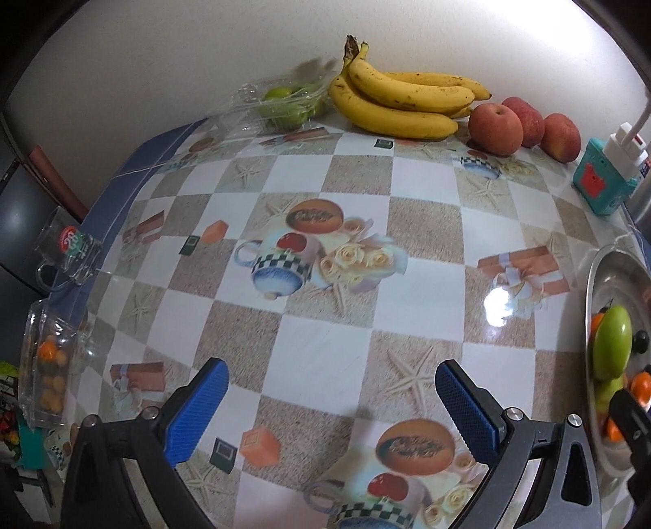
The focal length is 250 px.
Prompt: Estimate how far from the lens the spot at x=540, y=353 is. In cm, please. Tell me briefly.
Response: 13.7cm or so.

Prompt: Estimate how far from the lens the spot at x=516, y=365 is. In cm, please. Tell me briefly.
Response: 13.8cm or so.

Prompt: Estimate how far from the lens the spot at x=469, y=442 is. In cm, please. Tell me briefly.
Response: 6.8cm or so.

